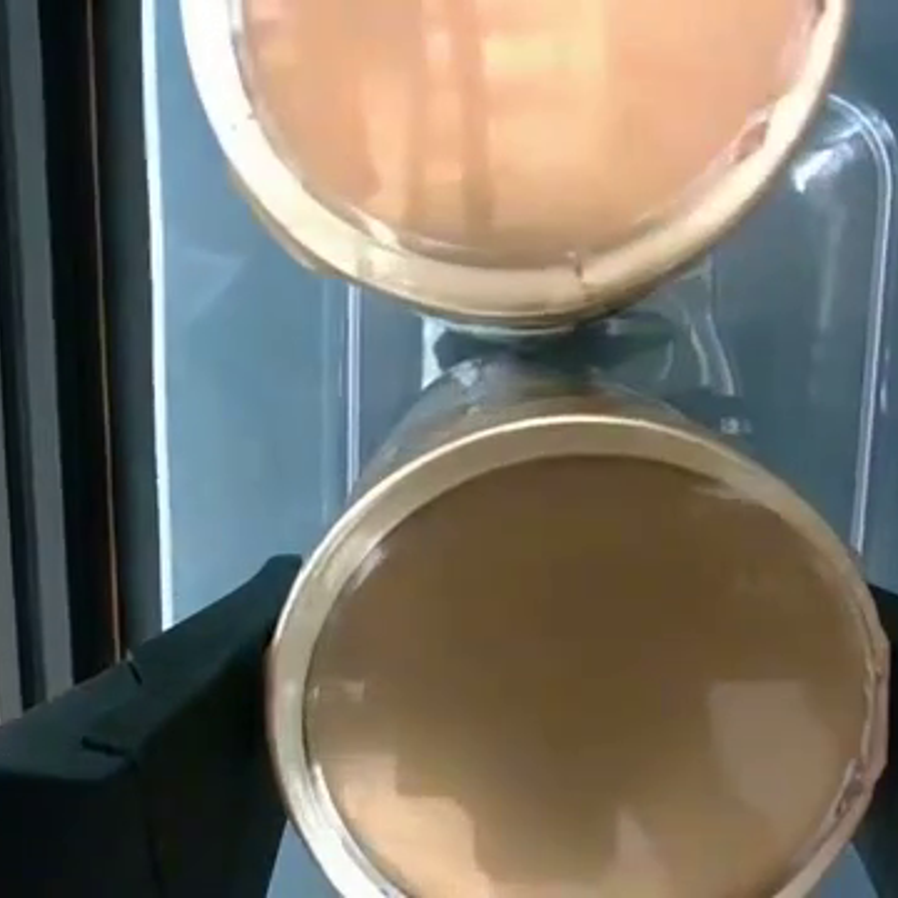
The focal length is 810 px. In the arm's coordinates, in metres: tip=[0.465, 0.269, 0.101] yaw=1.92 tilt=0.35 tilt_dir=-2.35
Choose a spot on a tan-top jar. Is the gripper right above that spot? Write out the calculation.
Tan-top jar: at (574, 674)
Going straight down, the gripper lands at: (543, 596)
Gap right in the image ~ 0.005 m
Gap up in the image ~ 0.000 m
Image right, in the arm's axes = (cos(yaw), sin(yaw)) = (cos(1.92), sin(1.92)) = (-0.342, 0.940)
Image up, in the arm's axes = (-sin(yaw), cos(yaw)) = (-0.940, -0.342)
Move = gap right * image right + gap up * image up = 0.005 * (-0.342, 0.940) + 0.000 * (-0.940, -0.342) = (-0.002, 0.005) m
New position = tip + move = (0.465, 0.269) + (-0.002, 0.005) = (0.463, 0.274) m
Length of the move = sqrt((-0.002)**2 + 0.005**2) = 0.005 m
Lined up (within 0.02 m)? 0.005 < 0.02, so yes
